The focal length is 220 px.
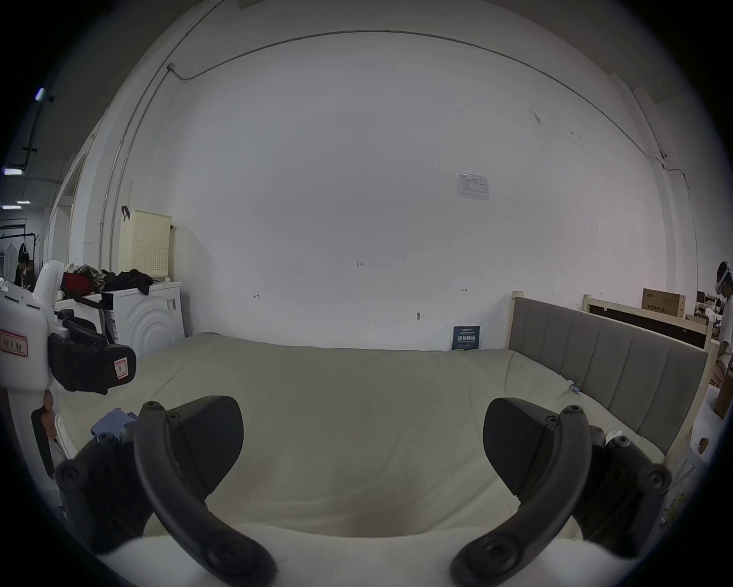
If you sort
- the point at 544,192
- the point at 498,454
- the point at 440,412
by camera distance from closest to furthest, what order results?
the point at 498,454, the point at 440,412, the point at 544,192

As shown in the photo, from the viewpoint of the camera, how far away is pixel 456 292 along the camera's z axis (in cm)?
118.6

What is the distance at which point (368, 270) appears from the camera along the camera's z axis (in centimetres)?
118.9

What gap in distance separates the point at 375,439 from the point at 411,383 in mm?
331

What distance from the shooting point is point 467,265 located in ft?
3.830

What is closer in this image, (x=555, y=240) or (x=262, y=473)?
(x=262, y=473)

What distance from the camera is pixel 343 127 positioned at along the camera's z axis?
3.591 ft

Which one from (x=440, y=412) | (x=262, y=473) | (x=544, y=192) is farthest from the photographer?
(x=544, y=192)

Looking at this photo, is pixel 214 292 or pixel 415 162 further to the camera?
pixel 214 292

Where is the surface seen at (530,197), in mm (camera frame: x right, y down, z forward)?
(1102, -651, 1096)

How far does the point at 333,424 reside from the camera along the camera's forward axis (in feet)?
1.750

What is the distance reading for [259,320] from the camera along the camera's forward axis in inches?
48.81

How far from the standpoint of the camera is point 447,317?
120.2 centimetres

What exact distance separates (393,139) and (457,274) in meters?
0.899

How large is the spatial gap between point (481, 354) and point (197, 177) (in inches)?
88.46

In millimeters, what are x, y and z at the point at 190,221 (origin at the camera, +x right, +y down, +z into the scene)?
(-1294, -532, 1189)

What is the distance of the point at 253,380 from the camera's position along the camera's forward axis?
71.8 cm

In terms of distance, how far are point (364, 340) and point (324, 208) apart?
79.0 cm

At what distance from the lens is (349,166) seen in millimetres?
1128

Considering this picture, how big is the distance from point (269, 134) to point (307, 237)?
815 millimetres

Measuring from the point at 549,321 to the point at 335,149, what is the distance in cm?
148.0

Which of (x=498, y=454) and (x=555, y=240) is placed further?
(x=555, y=240)

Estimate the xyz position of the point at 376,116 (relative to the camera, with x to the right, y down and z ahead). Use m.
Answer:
(0.066, -1.128, 1.078)
